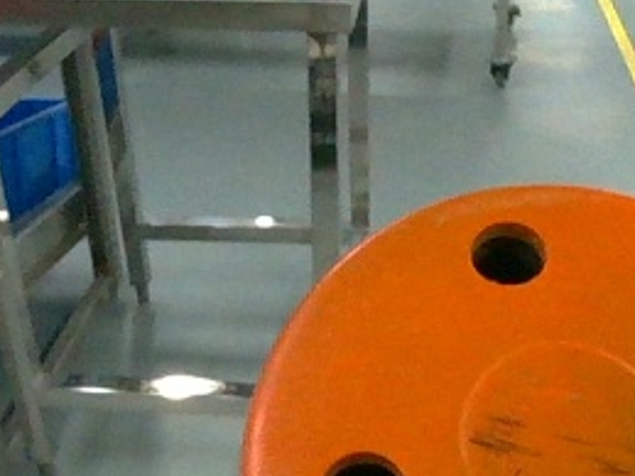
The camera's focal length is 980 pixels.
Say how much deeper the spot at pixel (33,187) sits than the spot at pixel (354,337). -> 1.87 m
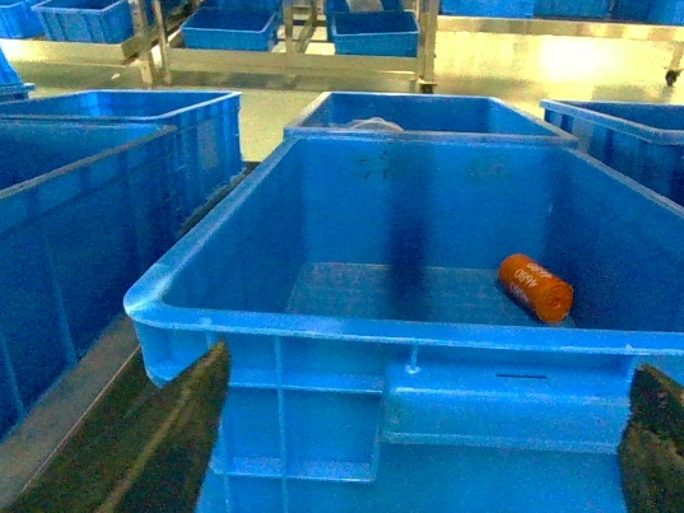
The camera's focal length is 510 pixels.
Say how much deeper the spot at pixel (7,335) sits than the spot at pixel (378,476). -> 0.13 m
